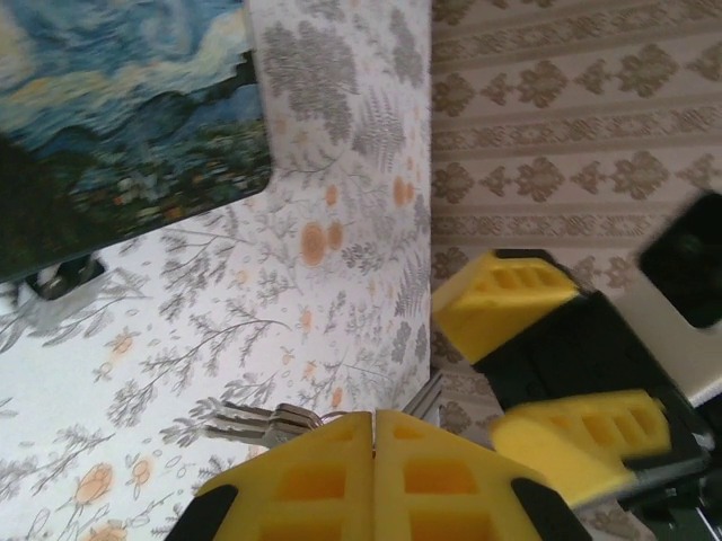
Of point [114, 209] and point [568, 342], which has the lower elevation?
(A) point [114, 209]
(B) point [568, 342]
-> (A) point [114, 209]
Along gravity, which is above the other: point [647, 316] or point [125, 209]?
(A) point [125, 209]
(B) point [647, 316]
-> (B) point [647, 316]
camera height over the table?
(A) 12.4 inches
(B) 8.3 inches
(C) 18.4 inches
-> (B) 8.3 inches
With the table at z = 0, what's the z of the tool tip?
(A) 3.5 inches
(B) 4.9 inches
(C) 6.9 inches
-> (C) 6.9 inches
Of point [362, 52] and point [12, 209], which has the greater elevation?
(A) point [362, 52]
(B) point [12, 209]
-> (B) point [12, 209]
